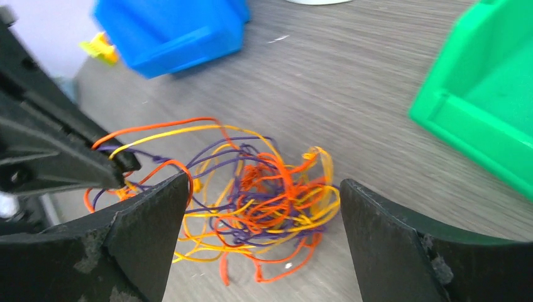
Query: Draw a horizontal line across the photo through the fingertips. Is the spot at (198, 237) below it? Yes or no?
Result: Yes.
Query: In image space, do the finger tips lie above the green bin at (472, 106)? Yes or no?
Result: No.
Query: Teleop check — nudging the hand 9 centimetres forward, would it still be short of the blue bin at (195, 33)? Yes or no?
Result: Yes.
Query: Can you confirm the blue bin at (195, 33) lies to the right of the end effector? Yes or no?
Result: No.
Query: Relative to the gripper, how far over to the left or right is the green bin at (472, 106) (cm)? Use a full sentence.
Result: To line the gripper up with the green bin at (472, 106), it needs to move 12.4 centimetres to the right.
